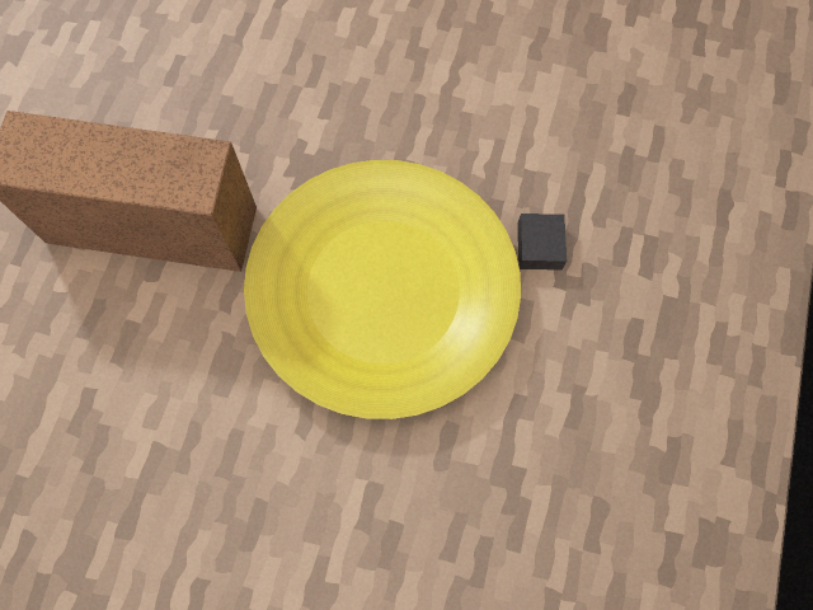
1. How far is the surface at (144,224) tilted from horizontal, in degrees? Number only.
90
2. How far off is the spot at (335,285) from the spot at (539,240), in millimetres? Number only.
143
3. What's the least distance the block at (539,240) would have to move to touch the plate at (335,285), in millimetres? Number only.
6
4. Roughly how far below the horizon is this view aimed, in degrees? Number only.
71
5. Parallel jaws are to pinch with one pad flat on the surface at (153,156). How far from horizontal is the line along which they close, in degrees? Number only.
90
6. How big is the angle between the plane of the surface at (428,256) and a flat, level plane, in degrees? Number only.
0
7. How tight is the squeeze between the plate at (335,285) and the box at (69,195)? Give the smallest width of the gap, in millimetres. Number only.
8
